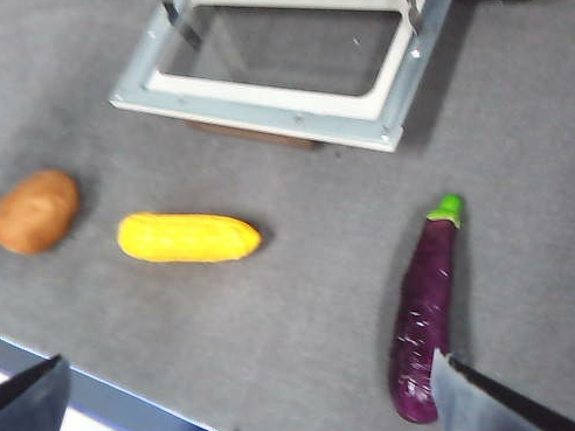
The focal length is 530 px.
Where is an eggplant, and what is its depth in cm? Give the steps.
Location: (424, 310)
Endpoints: (408, 420), (441, 210)
Size in the image = √((441 - 408)² + (420 - 210)²) = 213 px
True size ≈ 15.3 cm
Distance from the camera = focal length × true size / size in the image = 530 × 15.3 / 213 = 38.1 cm
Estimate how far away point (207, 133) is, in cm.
51.7
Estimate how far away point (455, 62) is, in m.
0.443
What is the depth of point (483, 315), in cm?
37.7
